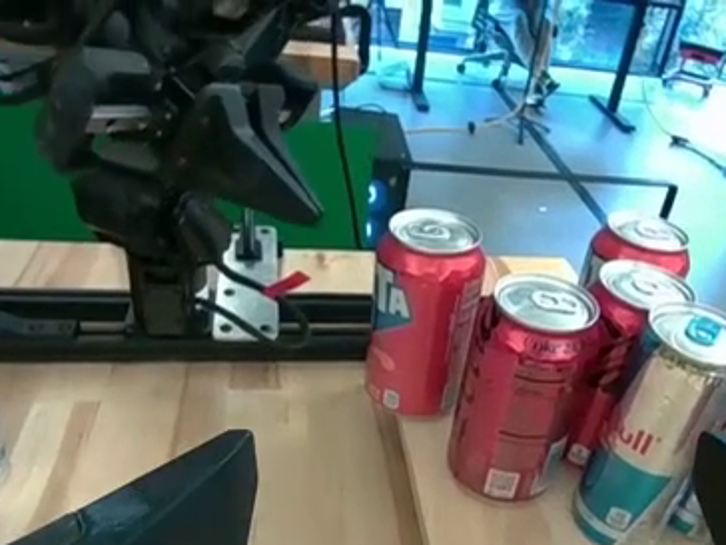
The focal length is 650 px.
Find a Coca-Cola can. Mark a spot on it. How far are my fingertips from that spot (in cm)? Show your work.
Where the fingertips would meet: at (493, 463), depth ≈ 10.9 cm
Coca-Cola can: at (539, 312), depth ≈ 31.6 cm
Forward = object depth − fingertip depth = 31.6 − 10.9 = 20.7 cm
Right of the fingertips ≈ 4.3 cm
Down from the fingertips ≈ -3.8 cm
Straight-line distance = √(forward² + right² + down²) = √(20.7² + 4.3² + (-3.8)²) = 21.5 cm
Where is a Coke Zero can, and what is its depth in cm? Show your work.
Pixel: (641, 238)
Opposite edges: (588, 248), (687, 240)
Size in the image = √((687 − 588)² + (248 − 240)²) = 99 px
Real size ≈ 6.2 cm
Distance from the camera = focal length × real size / size in the image = 650 × 6.2 / 99 = 40.7 cm
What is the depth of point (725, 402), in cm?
30.2
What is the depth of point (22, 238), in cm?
140.8
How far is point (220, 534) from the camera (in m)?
0.090
